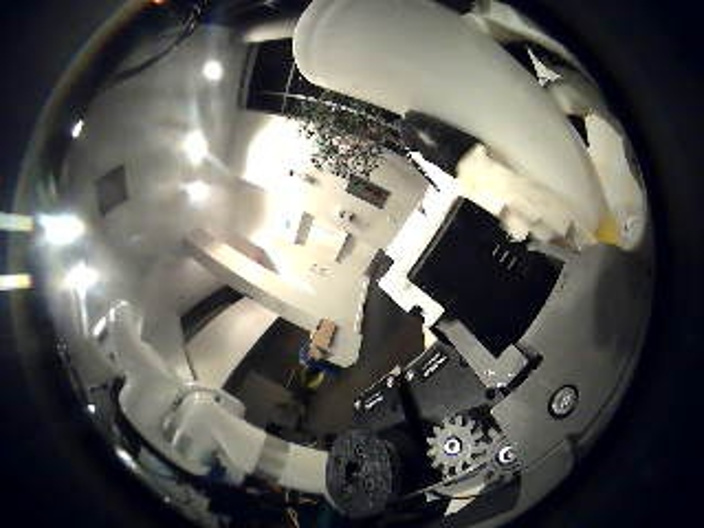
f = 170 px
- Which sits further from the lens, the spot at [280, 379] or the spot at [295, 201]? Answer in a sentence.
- The more distant is the spot at [280, 379].
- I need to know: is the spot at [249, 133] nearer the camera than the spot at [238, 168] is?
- Yep.
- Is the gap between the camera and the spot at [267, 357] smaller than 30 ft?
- Yep.
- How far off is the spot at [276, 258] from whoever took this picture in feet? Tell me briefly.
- 14.7 ft, roughly.
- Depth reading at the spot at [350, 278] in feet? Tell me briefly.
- Roughly 14.1 ft.
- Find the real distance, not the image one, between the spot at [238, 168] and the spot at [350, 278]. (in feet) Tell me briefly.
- About 12.8 ft, straight-line.
